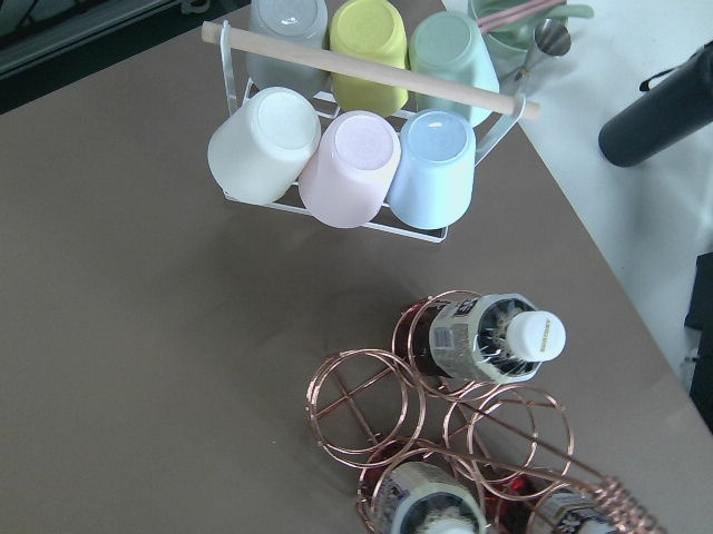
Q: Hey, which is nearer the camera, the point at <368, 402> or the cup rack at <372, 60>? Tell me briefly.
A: The cup rack.
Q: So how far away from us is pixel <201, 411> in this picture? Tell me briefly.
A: 48.2 cm, roughly.
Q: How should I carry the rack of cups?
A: Lift it by the wooden handle, keeping it level.
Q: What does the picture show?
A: A brown table seen from above holds a rack of upside-down pastel cups and a copper-coloured wire holder with white-capped bottles.
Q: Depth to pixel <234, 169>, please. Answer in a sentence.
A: I'd say 40.2 cm.
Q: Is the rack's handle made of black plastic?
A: No, it looks like light wood.
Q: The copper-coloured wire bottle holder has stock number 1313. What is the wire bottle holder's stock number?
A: 1313
